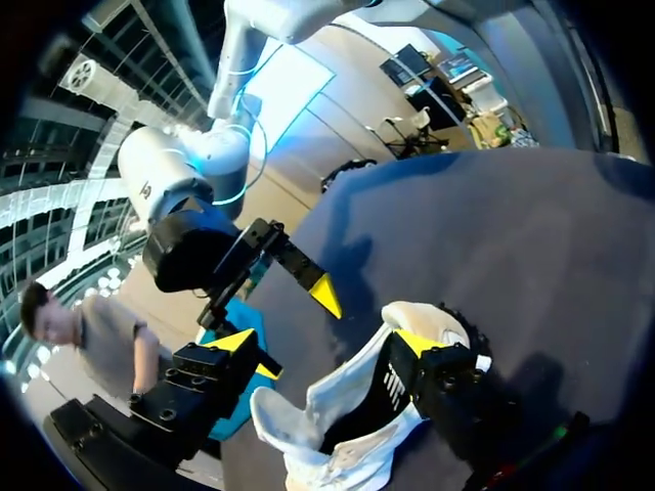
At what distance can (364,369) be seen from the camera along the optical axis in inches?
7.01

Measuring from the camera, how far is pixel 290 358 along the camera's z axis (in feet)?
1.379

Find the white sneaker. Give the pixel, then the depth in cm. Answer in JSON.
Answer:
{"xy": [342, 394], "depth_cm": 17.5}

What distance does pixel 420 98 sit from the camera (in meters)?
1.774

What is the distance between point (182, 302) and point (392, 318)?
2602 millimetres

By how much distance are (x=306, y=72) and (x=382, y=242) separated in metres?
1.592

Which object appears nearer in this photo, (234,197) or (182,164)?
(182,164)

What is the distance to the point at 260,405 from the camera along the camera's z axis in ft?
0.426

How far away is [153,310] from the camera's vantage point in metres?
1.744

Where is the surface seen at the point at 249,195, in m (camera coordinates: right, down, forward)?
(-0.814, -0.582, 2.150)

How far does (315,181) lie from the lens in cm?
214.2

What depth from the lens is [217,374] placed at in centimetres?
6.6

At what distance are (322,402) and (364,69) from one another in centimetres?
273.1

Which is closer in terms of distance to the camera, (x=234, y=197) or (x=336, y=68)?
(x=234, y=197)

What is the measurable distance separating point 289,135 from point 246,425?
2.178m

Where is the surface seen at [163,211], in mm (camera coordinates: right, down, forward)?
(-170, -41, 177)

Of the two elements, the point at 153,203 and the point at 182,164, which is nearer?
the point at 153,203

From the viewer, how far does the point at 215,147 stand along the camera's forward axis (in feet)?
0.856
